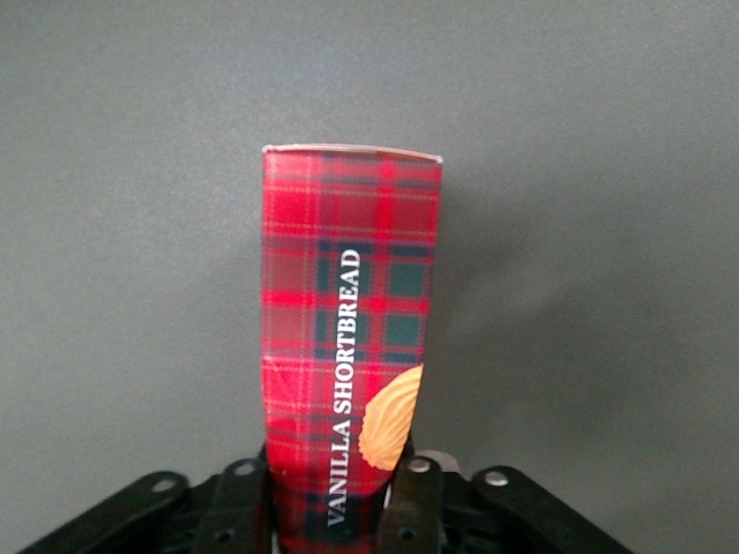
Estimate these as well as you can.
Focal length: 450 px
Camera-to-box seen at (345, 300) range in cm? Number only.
10.1
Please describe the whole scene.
A red tartan carton with white lettering and a picture of a biscuit stands upright between two black gripper fingers at the bottom of the view. Behind it is a plain grey surface, with a soft shadow to the right.
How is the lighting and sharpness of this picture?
Dim, slightly grainy, fairly sharp
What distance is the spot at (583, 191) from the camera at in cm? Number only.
19.2
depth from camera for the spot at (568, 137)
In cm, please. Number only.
18.9
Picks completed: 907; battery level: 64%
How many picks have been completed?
907 picks
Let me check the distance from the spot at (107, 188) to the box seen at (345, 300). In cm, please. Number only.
15.7
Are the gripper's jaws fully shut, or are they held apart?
Held apart, around an object
